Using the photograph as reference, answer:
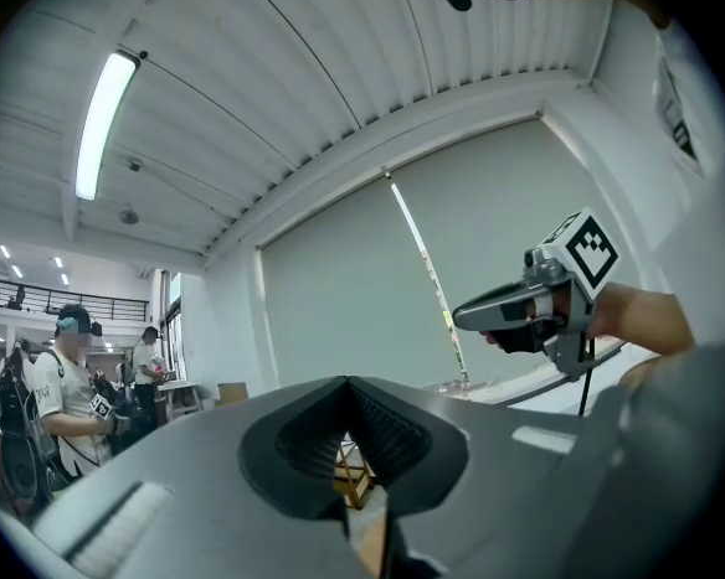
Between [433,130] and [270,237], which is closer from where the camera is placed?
[433,130]

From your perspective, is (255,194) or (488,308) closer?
(488,308)

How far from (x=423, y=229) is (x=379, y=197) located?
0.517 m

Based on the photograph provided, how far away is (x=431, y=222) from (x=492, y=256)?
0.520 m

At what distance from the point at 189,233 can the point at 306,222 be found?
62.95 inches

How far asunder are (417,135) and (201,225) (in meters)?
2.548

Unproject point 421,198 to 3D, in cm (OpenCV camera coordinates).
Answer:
(49.5, -75.1, 144.0)

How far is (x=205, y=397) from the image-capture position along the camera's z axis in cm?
209.6

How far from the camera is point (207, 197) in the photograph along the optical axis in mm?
1469

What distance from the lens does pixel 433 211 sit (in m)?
1.392

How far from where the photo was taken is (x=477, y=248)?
4.088 ft

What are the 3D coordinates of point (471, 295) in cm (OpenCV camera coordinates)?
(76.9, 4.4, 123.4)

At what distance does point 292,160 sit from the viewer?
1509 millimetres

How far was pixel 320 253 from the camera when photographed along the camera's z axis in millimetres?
1760

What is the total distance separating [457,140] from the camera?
52.62 inches

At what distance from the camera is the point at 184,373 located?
2.546 metres

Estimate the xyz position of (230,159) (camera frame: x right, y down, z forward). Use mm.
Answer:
(-1147, -1158, 1221)

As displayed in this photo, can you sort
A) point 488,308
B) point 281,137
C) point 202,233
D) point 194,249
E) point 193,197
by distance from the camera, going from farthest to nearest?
1. point 194,249
2. point 202,233
3. point 193,197
4. point 281,137
5. point 488,308

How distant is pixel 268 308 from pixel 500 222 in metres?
2.348

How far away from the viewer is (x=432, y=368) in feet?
4.175

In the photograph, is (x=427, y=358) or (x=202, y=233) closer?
(x=427, y=358)

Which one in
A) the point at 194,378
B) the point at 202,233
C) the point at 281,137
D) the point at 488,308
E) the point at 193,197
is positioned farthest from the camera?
the point at 194,378

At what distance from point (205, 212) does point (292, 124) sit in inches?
54.47
